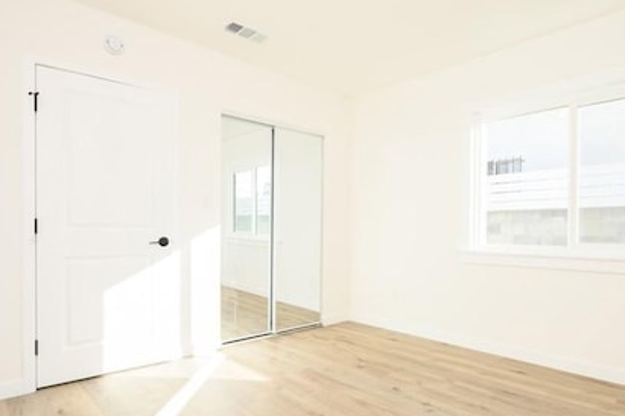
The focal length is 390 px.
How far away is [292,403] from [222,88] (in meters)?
2.71

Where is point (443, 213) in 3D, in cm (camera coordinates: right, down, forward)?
(131, 6, 380)

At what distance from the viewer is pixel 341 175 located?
472 centimetres

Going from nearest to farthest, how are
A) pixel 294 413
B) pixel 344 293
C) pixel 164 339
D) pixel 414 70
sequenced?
pixel 294 413
pixel 164 339
pixel 414 70
pixel 344 293

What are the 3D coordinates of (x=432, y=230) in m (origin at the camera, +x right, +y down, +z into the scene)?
(1.23, 0.23, 3.89)

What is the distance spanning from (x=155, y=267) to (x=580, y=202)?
343 cm

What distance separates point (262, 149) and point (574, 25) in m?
2.93

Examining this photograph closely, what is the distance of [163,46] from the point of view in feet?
11.1

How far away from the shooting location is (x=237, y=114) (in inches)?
151

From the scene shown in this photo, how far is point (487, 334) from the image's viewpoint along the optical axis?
133 inches

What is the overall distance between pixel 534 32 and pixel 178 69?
2.92 m

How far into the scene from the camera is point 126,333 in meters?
3.10

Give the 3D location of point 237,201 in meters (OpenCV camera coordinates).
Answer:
(-0.75, -0.06, 4.14)

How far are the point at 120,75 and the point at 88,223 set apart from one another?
3.76ft

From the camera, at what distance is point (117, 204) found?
10.2ft

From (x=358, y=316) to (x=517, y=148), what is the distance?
8.34 ft

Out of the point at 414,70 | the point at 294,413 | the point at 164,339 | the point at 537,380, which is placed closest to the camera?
the point at 294,413

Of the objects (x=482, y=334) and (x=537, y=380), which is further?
(x=482, y=334)

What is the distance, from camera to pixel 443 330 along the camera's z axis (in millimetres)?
3708

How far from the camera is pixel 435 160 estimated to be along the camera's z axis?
3.90 metres

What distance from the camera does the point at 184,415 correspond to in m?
2.32

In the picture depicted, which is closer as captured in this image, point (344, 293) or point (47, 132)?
point (47, 132)

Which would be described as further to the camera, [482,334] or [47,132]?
[482,334]
